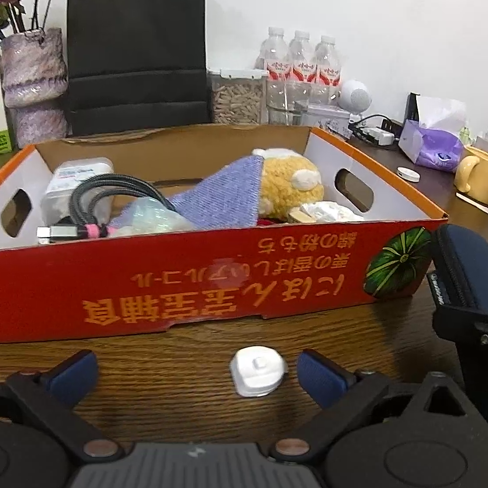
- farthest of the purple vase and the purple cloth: purple vase
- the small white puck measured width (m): 0.029
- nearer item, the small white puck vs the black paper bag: small white puck
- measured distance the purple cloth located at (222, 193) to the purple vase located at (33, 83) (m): 0.479
